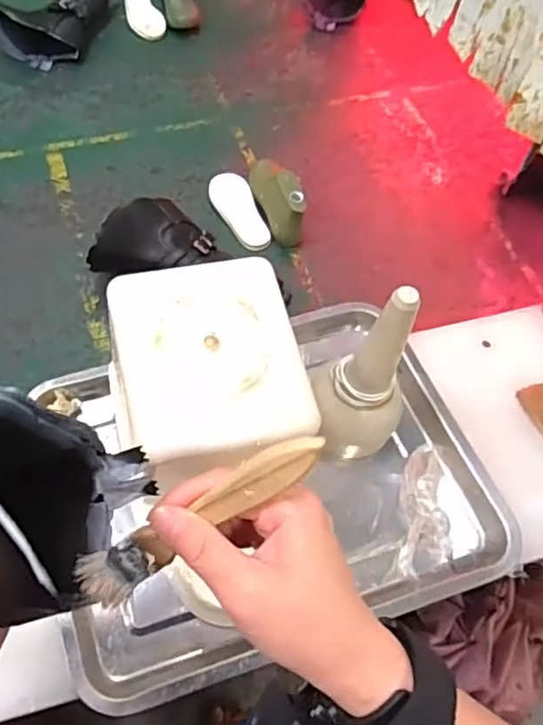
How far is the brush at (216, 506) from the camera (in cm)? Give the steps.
Edge pixels: (80, 591), (324, 445)
Physical size across the line of sight ≈ 12.8 cm
Size in the image = √((324 − 80)² + (591 − 445)²) = 284 px
Focal length ≈ 600 px
Depth = focal length × physical size / size in the image = 600 × 12.8 / 284 = 27.0 cm
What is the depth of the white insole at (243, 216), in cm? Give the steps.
Edge pixels: (220, 173), (256, 251)
Physical size across the line of sight ≈ 11.1 cm
Size in the image = √((256 − 220)² + (251 − 173)²) = 86 px
Depth = focal length × physical size / size in the image = 600 × 11.1 / 86 = 77.4 cm
